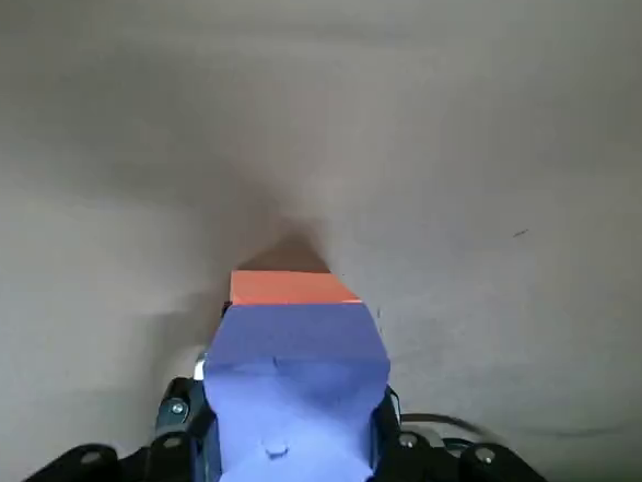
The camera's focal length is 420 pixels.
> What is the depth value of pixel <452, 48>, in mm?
approximately 240 millimeters
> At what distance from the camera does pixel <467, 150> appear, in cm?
approximately 25.2 centimeters
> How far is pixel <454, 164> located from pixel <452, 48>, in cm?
approximately 6.5 centimeters
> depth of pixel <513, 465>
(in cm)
approximately 9.5 centimeters
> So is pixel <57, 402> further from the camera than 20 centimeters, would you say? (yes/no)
yes
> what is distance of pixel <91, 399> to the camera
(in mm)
approximately 248 millimeters
